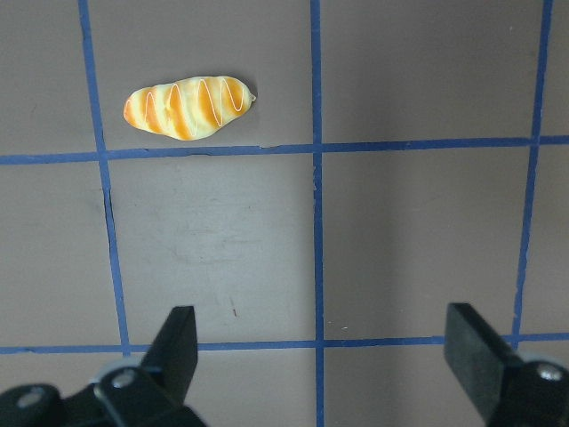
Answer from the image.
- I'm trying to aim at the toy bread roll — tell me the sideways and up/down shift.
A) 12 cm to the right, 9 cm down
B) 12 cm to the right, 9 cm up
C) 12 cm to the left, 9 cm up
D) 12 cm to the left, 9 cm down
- C)
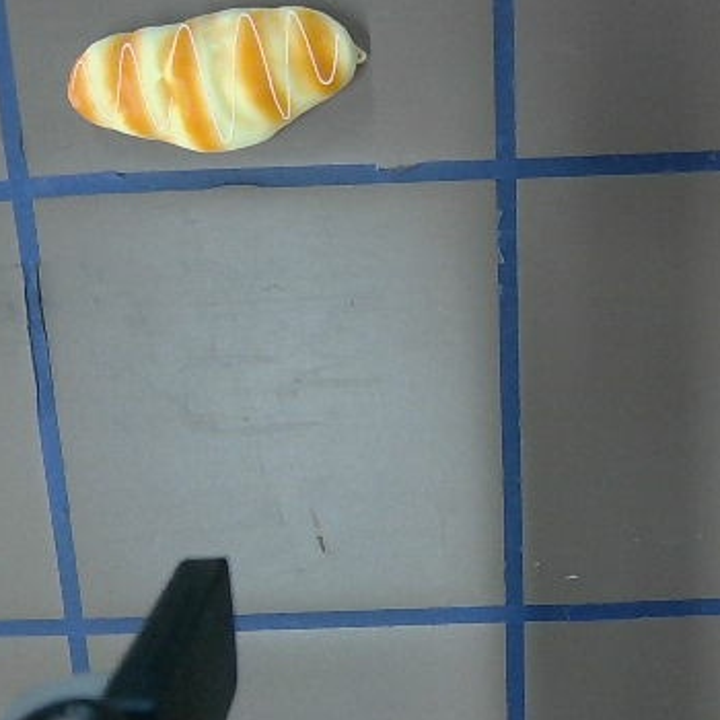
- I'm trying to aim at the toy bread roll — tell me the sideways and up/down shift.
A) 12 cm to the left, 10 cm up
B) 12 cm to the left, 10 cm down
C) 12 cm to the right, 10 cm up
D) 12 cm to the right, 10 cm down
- A)
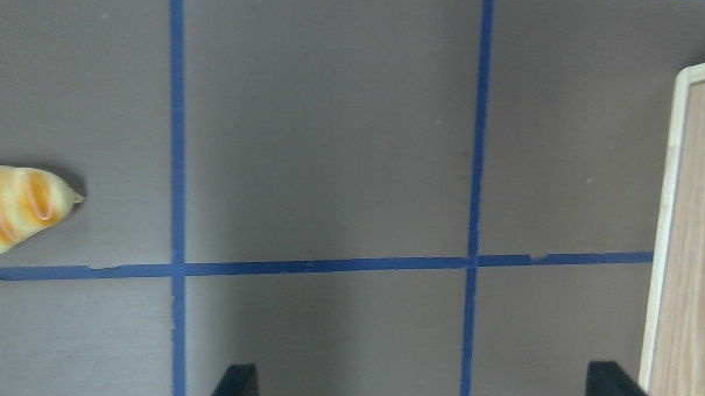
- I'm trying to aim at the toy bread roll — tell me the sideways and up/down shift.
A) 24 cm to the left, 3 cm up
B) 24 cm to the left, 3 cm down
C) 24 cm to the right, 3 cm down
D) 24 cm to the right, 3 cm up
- A)
